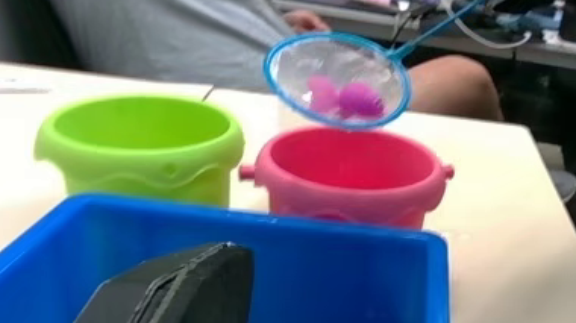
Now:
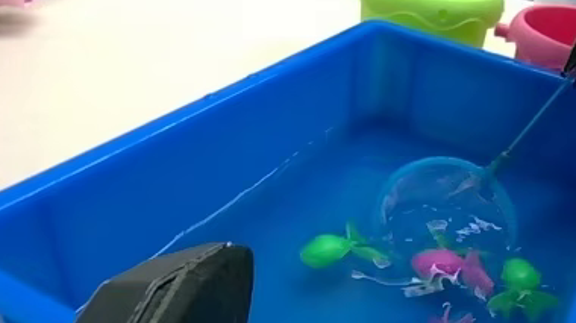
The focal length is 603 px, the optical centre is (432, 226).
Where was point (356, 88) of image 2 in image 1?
[75, 281]
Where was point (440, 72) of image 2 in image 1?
[182, 240]
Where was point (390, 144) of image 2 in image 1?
out of view
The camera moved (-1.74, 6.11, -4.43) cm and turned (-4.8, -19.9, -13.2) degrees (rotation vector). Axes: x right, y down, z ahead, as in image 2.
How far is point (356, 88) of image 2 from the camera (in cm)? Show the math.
Match in image 1: (75, 281)
Lens distortion: small
Corrected for the turn = (75, 281) rotated by (4.8, 19.9, 13.2) degrees = (319, 176)
Disparity in y = 176 - 88 = 88 px
Pixels from centre = 176 - 226 = -50 px
Depth = (focal length × move down - pixels from centre × move ahead) / disparity = (603 × 6.11 - (-50) × (-4.43)) / 88 = (3684.33 - 221.5) / 88 = 3462.83 / 88 = 39.4 cm
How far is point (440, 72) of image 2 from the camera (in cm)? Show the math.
Match in image 1: (182, 240)
Lens distortion: small
Corrected for the turn = (182, 240) rotated by (4.8, 19.9, 13.2) degrees = (411, 160)
Disparity in y = 160 - 72 = 88 px
Pixels from centre = 160 - 226 = -66 px
Depth = (focal length × move down - pixels from centre × move ahead) / disparity = (603 × 6.11 - (-66) × (-4.43)) / 88 = (3684.33 - 292.38) / 88 = 3391.95 / 88 = 38.5 cm
